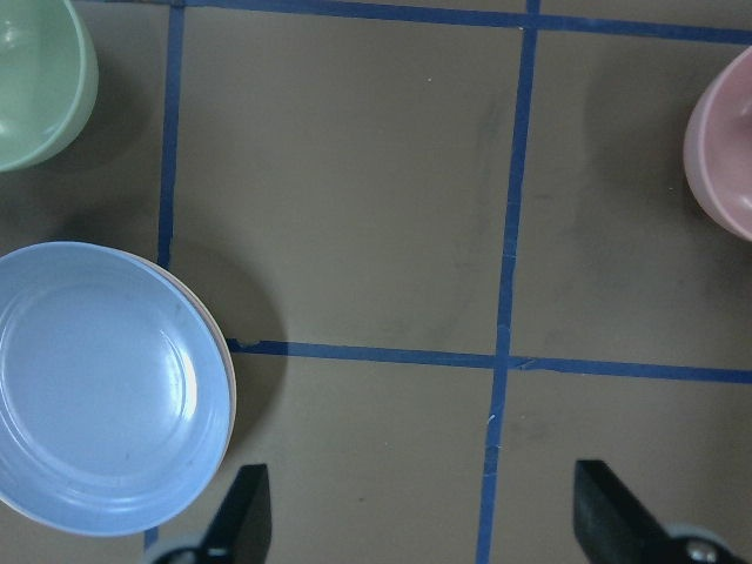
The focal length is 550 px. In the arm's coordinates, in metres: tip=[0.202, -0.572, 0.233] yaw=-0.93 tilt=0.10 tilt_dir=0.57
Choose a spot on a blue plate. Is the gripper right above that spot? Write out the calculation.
Blue plate: pixel (115, 382)
Going straight down, the gripper lands at: (394, 357)
Offset right in the picture ≈ -0.200 m
Offset up in the picture ≈ -0.012 m
Picture right, in the arm's axes = (cos(yaw), sin(yaw)) = (cos(-0.93), sin(-0.93)) = (0.598, -0.802)
Picture up, in the arm's axes = (-sin(yaw), cos(yaw)) = (0.802, 0.598)
Move = offset right × picture right + offset up × picture up = -0.200 × (0.598, -0.802) + (-0.012) × (0.802, 0.598) = (-0.129, 0.153) m
Goal = tip + move = (0.202, -0.572) + (-0.129, 0.153) = (0.073, -0.419) m
Distance to move = √((-0.129)² + 0.153²) = 0.200 m
Lined up (within 0.02 m)? 0.200 ≥ 0.02, so no
